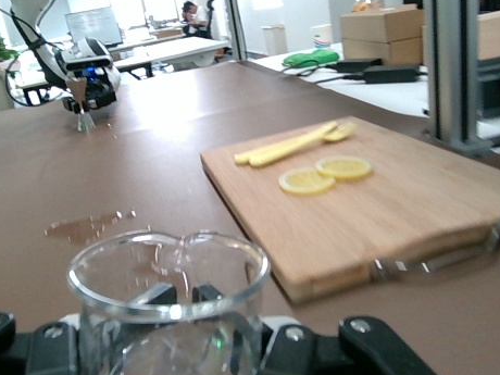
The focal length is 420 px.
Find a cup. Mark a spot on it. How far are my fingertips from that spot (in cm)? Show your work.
Where the fingertips would meet: at (189, 296), depth ~ 16.4 cm
Cup: at (172, 326), depth ~ 10.0 cm
Ahead = object depth - fingertip depth = 10.0 - 16.4 = -6.4 cm
Right of the fingertips ~ 0.0 cm
Down from the fingertips ~ -1.6 cm
Straight-line distance = sqrt(ahead**2 + right**2 + down**2) = sqrt((-6.4)**2 + 0.0**2 + (-1.6)**2) = 6.6 cm
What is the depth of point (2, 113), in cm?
146.3
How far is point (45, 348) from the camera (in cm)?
10.7
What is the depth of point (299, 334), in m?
0.11
